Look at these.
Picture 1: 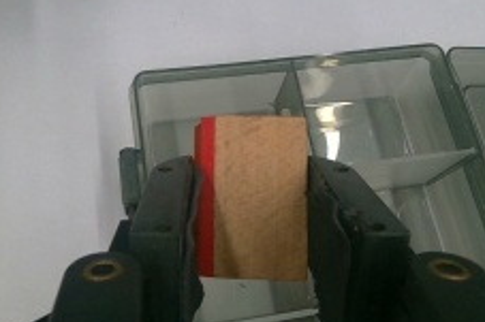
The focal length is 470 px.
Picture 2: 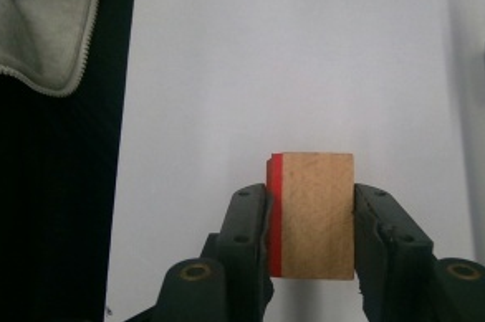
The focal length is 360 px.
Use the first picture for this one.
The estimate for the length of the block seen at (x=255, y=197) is thirty millimetres.
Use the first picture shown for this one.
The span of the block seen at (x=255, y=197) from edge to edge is twenty millimetres.
